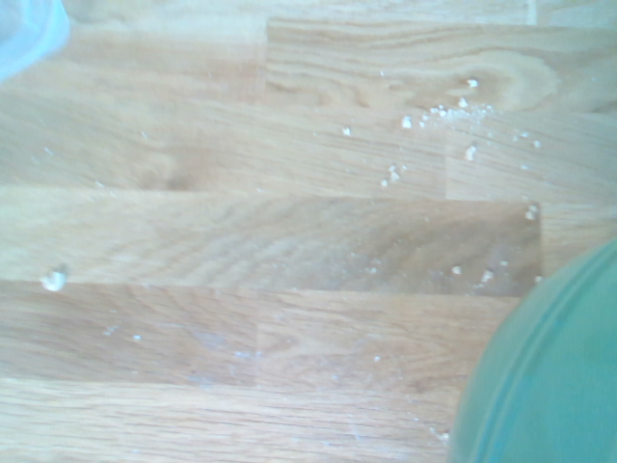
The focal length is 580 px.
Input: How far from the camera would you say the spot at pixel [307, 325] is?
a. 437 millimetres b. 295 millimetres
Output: b.
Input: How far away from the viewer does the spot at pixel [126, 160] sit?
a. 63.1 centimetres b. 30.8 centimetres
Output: b.
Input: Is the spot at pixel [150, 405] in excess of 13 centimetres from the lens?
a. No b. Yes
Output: b.
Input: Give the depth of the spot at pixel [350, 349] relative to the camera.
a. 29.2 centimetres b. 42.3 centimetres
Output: a.
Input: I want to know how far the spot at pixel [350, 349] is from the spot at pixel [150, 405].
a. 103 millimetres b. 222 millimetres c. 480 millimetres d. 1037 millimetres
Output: a.
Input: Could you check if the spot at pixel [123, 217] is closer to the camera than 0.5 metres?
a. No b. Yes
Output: b.
